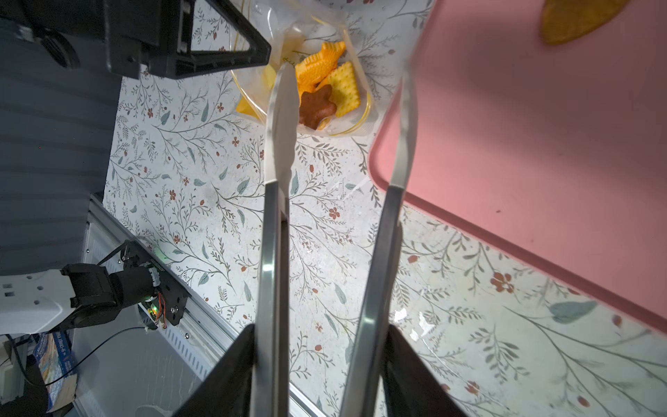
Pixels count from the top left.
offset fingertips→the brown star, gripper frame, all three axes
In millimeters, please. No need to be exact. Answer: Left by 9 mm, up by 65 mm, forward by 204 mm.
